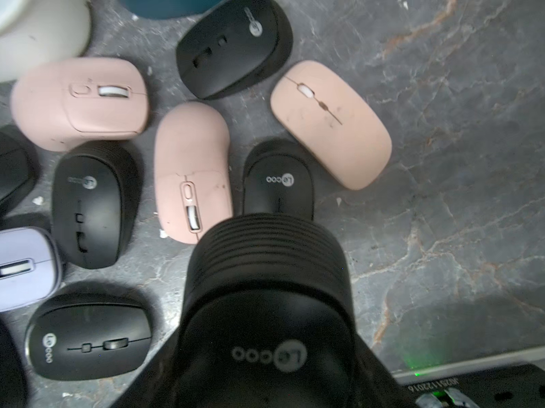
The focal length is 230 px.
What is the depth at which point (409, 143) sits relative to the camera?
0.21 metres

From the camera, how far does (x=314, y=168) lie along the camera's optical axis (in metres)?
0.21

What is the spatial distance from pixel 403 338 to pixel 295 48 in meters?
0.26

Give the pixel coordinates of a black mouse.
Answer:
[262, 282]

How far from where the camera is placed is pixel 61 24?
0.538 feet

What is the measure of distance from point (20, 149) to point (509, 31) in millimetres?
433

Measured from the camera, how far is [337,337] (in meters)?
0.06

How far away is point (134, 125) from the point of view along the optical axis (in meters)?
0.18

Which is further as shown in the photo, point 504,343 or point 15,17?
point 504,343

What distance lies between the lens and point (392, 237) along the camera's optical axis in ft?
0.69

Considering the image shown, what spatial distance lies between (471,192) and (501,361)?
5.85 inches

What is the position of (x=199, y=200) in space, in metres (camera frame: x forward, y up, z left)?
(0.169, 0.002, 0.055)

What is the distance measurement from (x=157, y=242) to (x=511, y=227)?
1.053 ft

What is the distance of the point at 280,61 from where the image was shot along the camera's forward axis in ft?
0.62

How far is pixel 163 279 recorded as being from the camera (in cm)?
20.2

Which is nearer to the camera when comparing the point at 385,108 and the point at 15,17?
the point at 15,17

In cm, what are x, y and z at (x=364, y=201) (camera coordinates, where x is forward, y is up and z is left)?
(20.9, 0.2, -8.3)

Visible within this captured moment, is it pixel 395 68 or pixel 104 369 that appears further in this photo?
pixel 395 68
